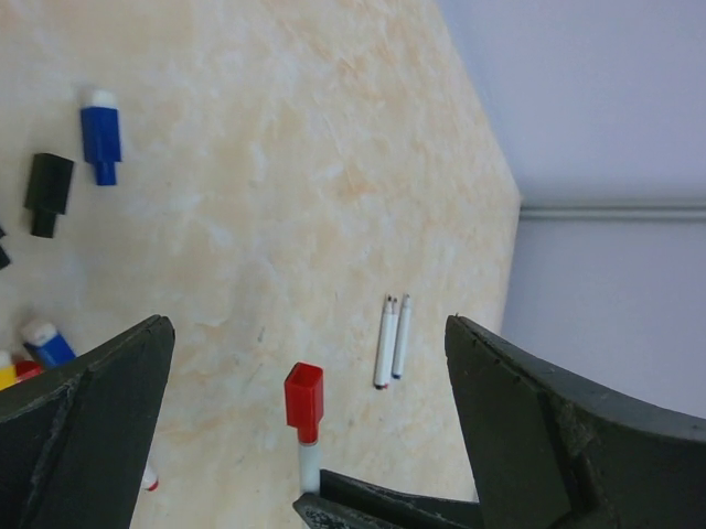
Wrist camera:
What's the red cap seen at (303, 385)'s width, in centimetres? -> 1.4 cm
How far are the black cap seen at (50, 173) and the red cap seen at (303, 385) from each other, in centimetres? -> 13.1 cm
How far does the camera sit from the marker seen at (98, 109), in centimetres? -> 20.3 cm
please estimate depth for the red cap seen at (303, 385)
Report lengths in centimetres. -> 18.0 cm
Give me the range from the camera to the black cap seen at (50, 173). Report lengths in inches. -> 7.5 in
